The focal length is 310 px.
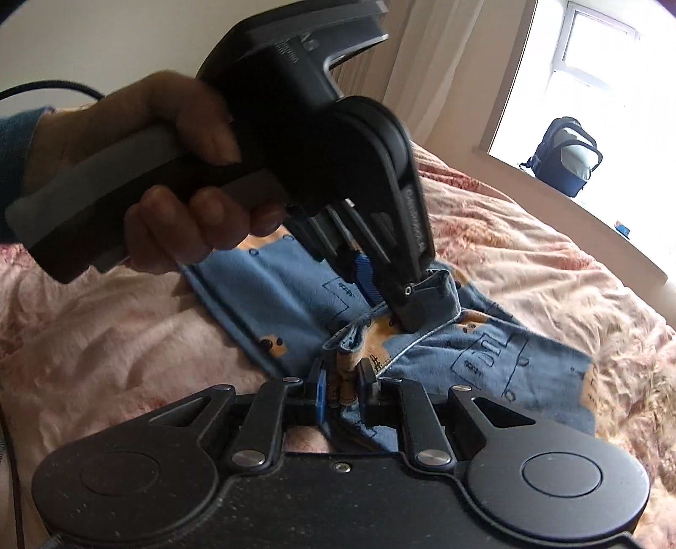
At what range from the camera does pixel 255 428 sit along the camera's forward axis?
66 millimetres

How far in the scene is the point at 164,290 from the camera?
17.5 cm

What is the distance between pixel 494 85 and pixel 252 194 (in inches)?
75.69

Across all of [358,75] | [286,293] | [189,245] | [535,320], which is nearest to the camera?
[189,245]

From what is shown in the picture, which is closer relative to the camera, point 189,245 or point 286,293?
point 189,245

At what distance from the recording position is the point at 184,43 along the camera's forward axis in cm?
121.7

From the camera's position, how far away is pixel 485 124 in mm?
1492

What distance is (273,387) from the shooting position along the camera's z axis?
3.53 inches

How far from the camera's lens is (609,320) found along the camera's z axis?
293 millimetres

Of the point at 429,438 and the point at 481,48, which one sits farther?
the point at 481,48

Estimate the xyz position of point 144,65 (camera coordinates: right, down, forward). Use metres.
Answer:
(-1.072, -1.251, 1.143)

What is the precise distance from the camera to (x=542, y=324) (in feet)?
0.873

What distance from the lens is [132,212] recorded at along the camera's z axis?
99 millimetres

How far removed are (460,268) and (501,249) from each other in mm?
101

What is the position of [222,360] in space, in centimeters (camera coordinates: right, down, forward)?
(-6.1, 3.5, 15.4)

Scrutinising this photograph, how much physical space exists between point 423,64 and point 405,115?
0.361 meters

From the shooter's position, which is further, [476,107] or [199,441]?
[476,107]

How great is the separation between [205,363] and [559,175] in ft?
6.270

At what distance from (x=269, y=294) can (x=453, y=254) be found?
21.6 cm

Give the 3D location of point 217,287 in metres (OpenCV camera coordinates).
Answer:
(-0.076, -0.004, 0.187)

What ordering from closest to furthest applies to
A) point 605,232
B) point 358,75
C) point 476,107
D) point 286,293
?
point 286,293, point 605,232, point 476,107, point 358,75

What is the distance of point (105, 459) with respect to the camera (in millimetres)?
45
